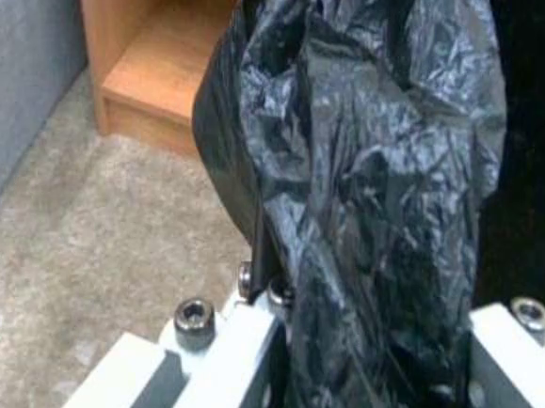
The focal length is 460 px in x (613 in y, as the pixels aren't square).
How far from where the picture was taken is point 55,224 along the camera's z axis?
577mm

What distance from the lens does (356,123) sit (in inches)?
3.94

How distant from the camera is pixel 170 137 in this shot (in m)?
0.66

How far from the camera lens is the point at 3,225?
0.57 m

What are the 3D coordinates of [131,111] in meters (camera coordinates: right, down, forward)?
(-0.197, -0.098, 0.647)

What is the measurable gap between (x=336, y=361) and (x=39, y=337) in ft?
1.62

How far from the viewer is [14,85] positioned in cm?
56.3

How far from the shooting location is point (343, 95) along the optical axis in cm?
10.3

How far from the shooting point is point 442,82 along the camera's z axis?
4.03 inches

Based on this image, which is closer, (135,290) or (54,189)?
(135,290)

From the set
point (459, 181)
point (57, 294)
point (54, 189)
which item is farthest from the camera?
point (54, 189)

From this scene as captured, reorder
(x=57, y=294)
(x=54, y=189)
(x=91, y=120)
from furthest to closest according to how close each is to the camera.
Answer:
(x=91, y=120) → (x=54, y=189) → (x=57, y=294)

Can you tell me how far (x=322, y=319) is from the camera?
0.09 m

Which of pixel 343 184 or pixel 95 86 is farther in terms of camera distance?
pixel 95 86

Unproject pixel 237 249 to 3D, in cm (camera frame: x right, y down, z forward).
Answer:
(-4.4, 4.3, 59.1)

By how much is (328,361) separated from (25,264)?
0.54 metres

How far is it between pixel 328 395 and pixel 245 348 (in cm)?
1.8

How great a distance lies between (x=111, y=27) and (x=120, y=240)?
0.707 ft

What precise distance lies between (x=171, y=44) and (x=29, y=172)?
0.24 m

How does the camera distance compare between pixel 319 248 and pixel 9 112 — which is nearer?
pixel 319 248

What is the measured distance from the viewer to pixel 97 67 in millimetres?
607

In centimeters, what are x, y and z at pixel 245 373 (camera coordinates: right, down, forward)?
(-0.5, 2.5, 9.0)

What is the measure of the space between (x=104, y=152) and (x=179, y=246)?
6.50 inches
